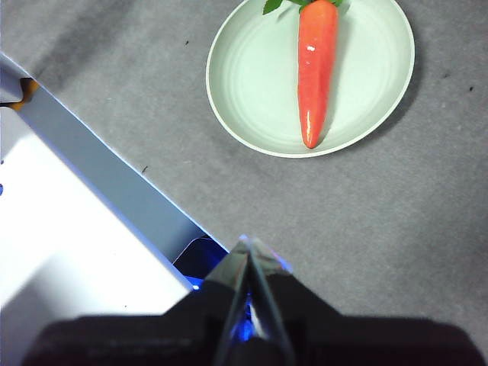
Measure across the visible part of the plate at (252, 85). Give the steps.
Actual span ≈ 19.6 cm
Edge pixels: (206, 78), (410, 78)
Apparent span = 410 − 206 = 204 px
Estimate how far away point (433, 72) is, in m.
0.323
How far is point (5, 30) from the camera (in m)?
0.501
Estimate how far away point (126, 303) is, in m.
0.340
